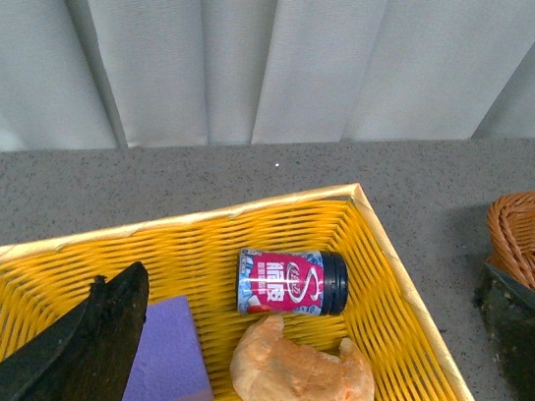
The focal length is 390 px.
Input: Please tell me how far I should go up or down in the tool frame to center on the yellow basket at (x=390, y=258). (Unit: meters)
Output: Down 0.109 meters
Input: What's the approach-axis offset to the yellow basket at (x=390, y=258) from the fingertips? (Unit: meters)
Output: Approximately 0.148 meters
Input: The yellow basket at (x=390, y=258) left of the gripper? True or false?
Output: False
